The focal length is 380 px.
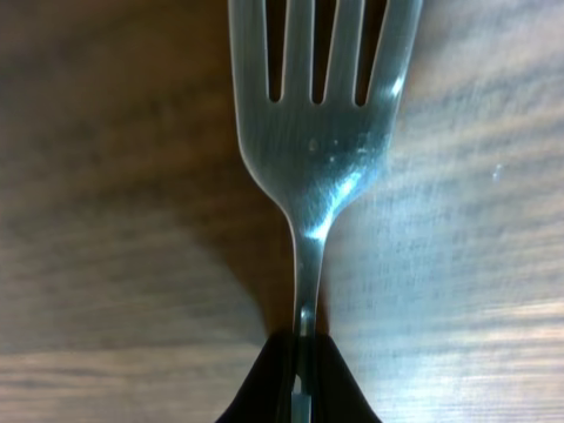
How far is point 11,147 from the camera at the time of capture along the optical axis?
0.068 m

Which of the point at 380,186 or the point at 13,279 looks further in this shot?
the point at 13,279

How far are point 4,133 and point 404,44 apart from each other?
0.066 metres

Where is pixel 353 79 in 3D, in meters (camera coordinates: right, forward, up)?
(0.011, 0.056, 0.020)

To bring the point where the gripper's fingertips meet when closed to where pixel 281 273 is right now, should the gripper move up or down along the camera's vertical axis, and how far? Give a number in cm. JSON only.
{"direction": "up", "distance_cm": 2.1}

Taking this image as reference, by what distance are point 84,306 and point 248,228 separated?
48mm

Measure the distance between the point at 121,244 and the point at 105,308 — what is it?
22mm

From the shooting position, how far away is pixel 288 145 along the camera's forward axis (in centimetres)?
6.3

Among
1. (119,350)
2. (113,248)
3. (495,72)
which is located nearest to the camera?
(495,72)

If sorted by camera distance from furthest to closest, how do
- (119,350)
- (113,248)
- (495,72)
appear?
(119,350), (113,248), (495,72)

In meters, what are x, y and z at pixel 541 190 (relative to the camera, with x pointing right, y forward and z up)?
(0.047, 0.066, 0.004)

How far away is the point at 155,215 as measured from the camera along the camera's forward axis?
7.5 cm

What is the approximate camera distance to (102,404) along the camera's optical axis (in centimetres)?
12.1

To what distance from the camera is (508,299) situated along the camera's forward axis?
8.4 centimetres

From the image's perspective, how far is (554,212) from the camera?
0.226 feet

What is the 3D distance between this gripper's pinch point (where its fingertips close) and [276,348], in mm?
15

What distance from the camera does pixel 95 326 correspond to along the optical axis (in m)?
0.097

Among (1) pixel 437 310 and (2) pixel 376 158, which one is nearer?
(2) pixel 376 158

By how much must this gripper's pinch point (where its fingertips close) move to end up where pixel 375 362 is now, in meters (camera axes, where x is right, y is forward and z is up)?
(0.021, 0.006, -0.007)

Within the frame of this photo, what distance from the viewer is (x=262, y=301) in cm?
8.8

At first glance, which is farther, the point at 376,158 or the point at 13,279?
the point at 13,279

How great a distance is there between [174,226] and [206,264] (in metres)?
0.011

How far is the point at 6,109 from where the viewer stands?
0.209 ft

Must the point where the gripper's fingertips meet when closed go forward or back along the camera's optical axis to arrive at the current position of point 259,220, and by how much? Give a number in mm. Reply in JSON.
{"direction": "back", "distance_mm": 21}

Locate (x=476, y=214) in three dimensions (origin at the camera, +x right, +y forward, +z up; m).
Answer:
(0.037, 0.070, -0.001)

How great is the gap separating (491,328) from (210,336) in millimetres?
69

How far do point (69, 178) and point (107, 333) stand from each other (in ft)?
0.152
